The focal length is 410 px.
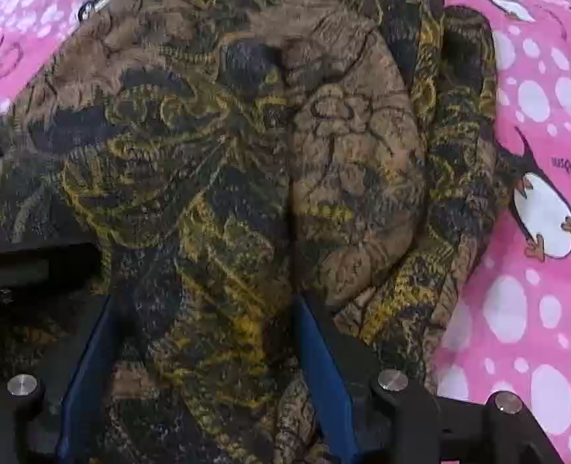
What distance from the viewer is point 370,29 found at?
16.5 cm

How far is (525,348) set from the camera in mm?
117

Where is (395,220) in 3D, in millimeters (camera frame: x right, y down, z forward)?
(34, -3, 123)

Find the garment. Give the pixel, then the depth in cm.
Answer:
(261, 158), 13.1 cm

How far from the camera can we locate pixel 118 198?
0.396ft

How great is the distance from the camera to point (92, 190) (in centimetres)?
12.2

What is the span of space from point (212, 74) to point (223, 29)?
0.120ft

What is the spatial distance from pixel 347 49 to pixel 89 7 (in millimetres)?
216

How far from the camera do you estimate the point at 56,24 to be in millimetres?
251

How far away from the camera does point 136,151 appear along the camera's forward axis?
13.1 centimetres

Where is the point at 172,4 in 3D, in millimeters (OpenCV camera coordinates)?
(-58, -125, 192)

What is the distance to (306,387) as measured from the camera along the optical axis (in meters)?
0.099

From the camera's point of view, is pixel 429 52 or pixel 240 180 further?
pixel 429 52

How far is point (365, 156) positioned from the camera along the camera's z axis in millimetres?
134

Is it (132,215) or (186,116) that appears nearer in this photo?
(132,215)

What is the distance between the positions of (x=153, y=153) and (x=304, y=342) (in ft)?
0.258

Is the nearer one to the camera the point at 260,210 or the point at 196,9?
the point at 260,210

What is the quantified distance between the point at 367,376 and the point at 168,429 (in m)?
0.046
